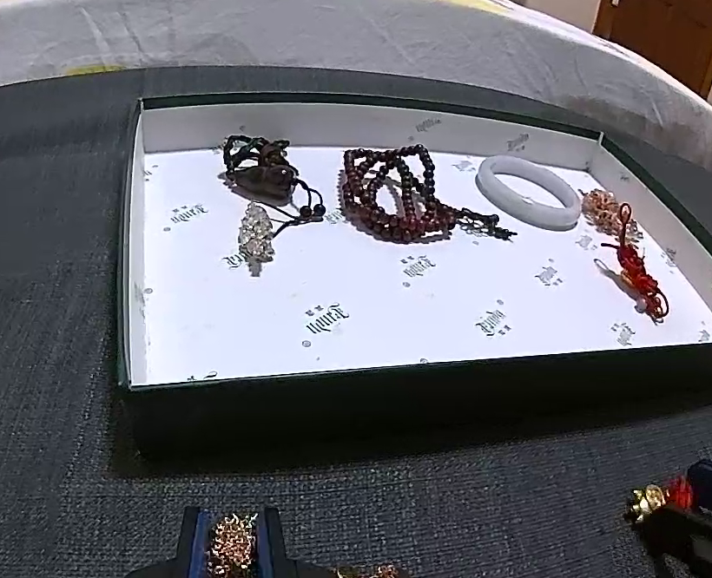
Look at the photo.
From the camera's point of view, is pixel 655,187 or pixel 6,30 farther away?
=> Pixel 6,30 is the farther one.
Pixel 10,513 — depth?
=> I'd say 11.8 cm.
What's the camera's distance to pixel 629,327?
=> Close to 24.4 cm.
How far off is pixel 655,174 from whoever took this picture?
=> Roughly 49.1 cm from the viewpoint.
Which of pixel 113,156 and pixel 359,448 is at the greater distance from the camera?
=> Pixel 113,156 is further away.
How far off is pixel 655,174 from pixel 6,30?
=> About 66.9 cm, straight-line.
